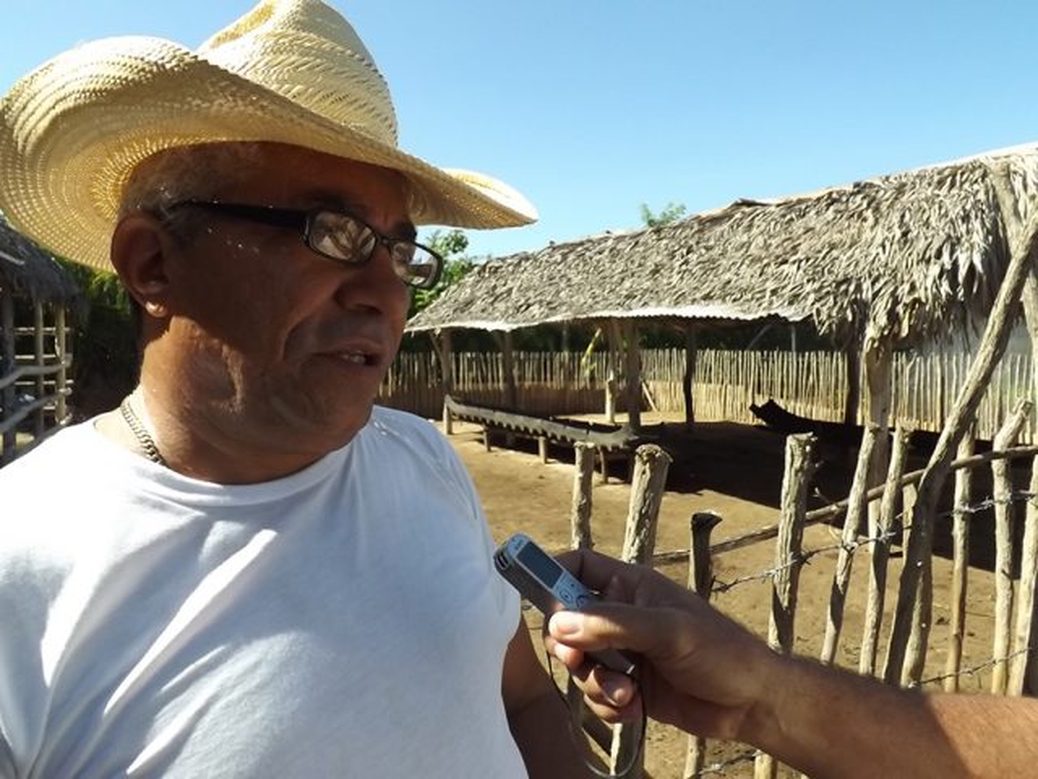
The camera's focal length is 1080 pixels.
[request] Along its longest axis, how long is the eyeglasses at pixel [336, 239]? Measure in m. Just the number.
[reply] 0.162
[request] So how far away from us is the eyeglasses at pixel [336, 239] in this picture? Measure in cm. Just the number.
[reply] 62.4
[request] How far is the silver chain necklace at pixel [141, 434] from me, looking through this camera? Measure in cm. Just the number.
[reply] 62.2
